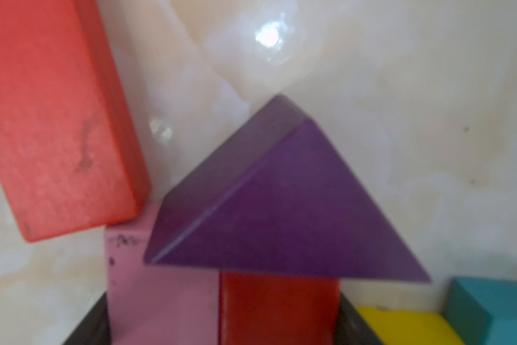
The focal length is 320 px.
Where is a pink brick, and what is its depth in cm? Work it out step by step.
Position in the image: (163, 301)
Edges: (108, 317), (217, 314)
Span in pixels = √((217 - 108)² + (317 - 314)²) = 109 px
Actual span ≈ 2.5 cm
Depth = focal length × actual span / span in pixels = 320 × 2.5 / 109 = 7.3 cm
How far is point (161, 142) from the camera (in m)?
0.087
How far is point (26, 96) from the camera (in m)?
0.064
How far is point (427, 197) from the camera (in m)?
0.091
